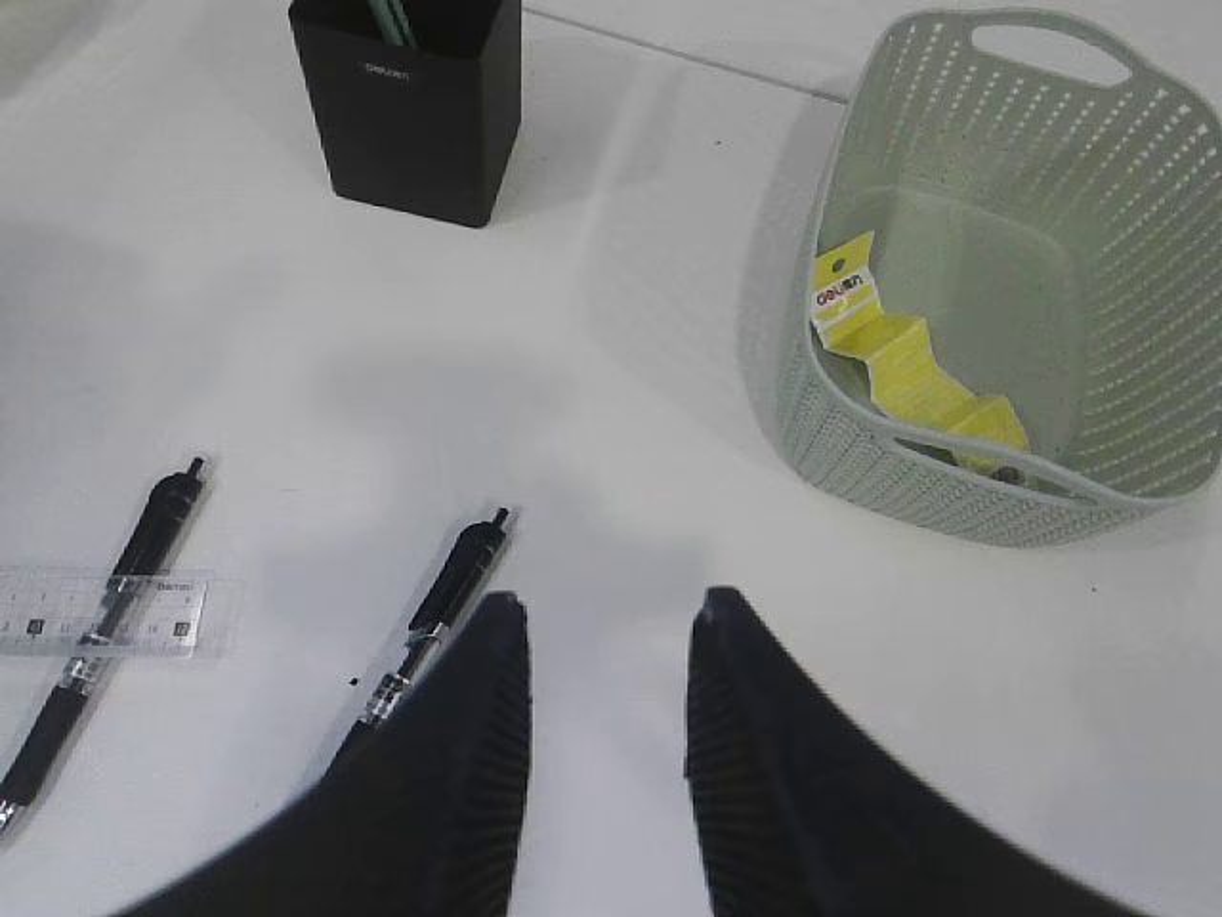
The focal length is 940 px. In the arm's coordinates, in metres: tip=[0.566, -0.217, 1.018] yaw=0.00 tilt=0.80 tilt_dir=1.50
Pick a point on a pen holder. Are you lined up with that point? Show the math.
Pen holder: pixel (417, 123)
Where the gripper would land if lowered straight down: (550, 726)
Error right in the picture ≈ -0.057 m
Error up in the picture ≈ 0.234 m
Picture right, in the arm's axes = (cos(yaw), sin(yaw)) = (cos(0.00), sin(0.00)) = (1.000, 0.000)
Picture up, in the arm's axes = (-sin(yaw), cos(yaw)) = (0.000, 1.000)
Move = error right · picture right + error up · picture up = -0.057 · (1.000, 0.000) + 0.234 · (0.000, 1.000) = (-0.057, 0.234) m
Goal = tip + move = (0.566, -0.217) + (-0.057, 0.234) = (0.509, 0.017) m
Length of the move = √((-0.057)² + 0.234²) = 0.241 m
Lined up (within 0.02 m)? 0.241 ≥ 0.02, so no
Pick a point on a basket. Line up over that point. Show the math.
Basket: pixel (1041, 205)
Where the gripper would land if lowered straight down: (550, 726)
Error right in the picture ≈ 0.235 m
Error up in the picture ≈ 0.237 m
Picture right, in the arm's axes = (cos(yaw), sin(yaw)) = (cos(0.00), sin(0.00)) = (1.000, 0.000)
Picture up, in the arm's axes = (-sin(yaw), cos(yaw)) = (0.000, 1.000)
Move = error right · picture right + error up · picture up = 0.235 · (1.000, 0.000) + 0.237 · (0.000, 1.000) = (0.235, 0.237) m
Goal = tip + move = (0.566, -0.217) + (0.235, 0.237) = (0.801, 0.020) m
Length of the move = √(0.235² + 0.237²) = 0.334 m
Already lined up (within 0.02 m)? 0.334 ≥ 0.02, so no
